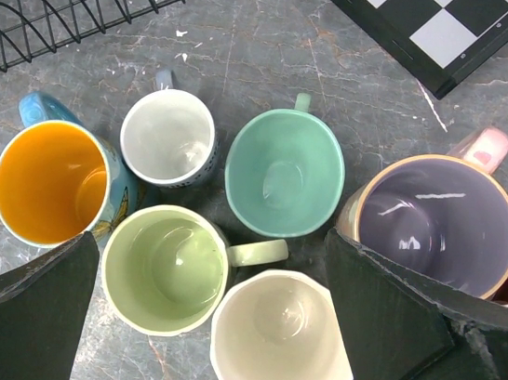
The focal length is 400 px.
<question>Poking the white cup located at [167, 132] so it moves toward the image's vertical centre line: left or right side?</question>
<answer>left</answer>
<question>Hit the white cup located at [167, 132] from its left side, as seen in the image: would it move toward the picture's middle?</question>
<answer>yes</answer>
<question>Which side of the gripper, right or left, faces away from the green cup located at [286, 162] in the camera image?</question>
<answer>left</answer>
